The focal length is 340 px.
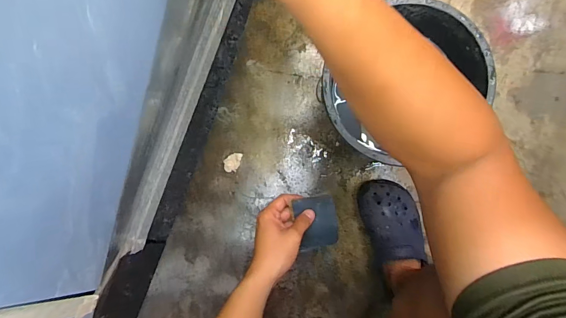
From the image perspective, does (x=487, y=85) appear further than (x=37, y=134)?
Yes

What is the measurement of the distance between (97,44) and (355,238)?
684 millimetres

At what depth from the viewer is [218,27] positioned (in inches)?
14.39

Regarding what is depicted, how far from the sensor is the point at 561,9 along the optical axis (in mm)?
738

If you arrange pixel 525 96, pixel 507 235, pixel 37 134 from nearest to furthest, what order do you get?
1. pixel 37 134
2. pixel 507 235
3. pixel 525 96

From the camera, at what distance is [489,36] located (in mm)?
755

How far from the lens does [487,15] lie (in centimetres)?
75.5

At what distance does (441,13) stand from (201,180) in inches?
23.42

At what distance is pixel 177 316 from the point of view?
801 mm

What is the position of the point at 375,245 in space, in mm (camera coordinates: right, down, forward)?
(201, 189, 727)

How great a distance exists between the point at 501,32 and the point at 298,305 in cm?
76.8

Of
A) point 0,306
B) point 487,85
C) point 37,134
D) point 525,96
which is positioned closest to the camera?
point 37,134

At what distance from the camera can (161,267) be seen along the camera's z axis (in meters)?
0.818

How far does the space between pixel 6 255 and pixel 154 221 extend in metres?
0.209

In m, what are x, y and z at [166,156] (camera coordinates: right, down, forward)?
(-0.131, -0.003, 0.374)

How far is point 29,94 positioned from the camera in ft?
0.556

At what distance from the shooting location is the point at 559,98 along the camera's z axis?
754 millimetres

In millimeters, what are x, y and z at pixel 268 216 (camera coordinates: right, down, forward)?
(-23, 90, 524)

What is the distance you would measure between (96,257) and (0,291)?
7.3 cm

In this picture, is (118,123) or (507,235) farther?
(507,235)

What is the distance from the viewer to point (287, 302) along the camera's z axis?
777mm

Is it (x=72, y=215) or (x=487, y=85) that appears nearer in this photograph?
(x=72, y=215)

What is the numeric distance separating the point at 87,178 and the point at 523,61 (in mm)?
871
